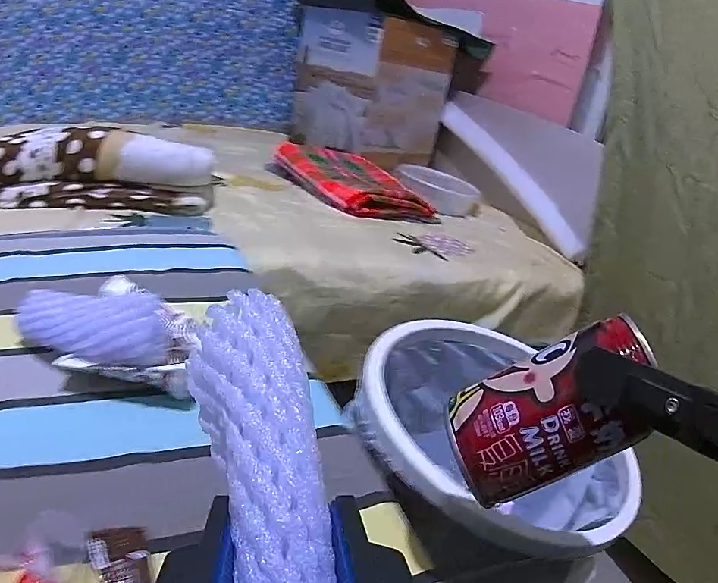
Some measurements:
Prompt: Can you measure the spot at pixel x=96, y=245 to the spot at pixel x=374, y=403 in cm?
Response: 30.0

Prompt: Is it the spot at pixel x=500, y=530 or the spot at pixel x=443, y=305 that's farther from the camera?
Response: spot at pixel x=443, y=305

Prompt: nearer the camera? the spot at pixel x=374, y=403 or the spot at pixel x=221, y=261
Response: spot at pixel x=374, y=403

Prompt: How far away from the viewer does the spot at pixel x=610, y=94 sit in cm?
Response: 94.7

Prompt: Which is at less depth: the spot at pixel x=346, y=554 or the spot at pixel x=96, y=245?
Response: spot at pixel x=346, y=554

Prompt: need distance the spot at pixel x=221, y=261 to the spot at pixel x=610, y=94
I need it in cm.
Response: 102.4

